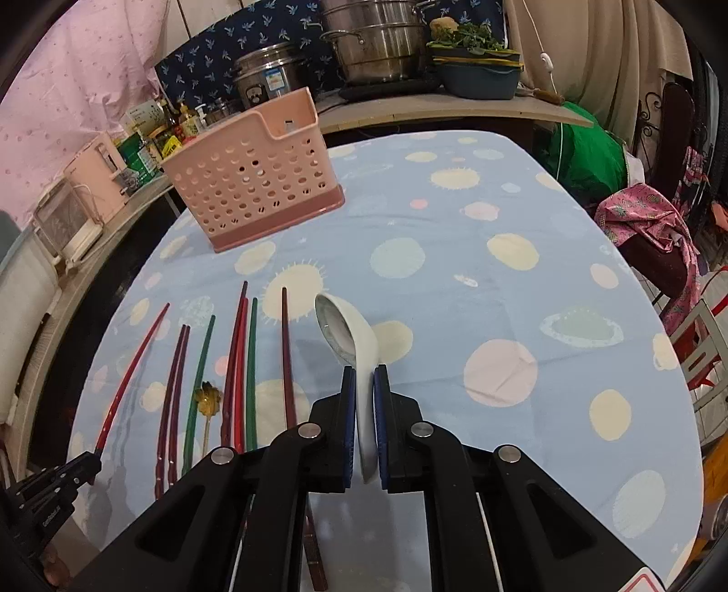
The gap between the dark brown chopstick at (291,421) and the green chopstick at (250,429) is 2.3 cm.
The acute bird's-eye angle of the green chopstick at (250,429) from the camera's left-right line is 79°.
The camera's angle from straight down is 43°.
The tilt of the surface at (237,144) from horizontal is 90°.
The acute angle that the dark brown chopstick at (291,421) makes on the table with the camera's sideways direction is 80°.
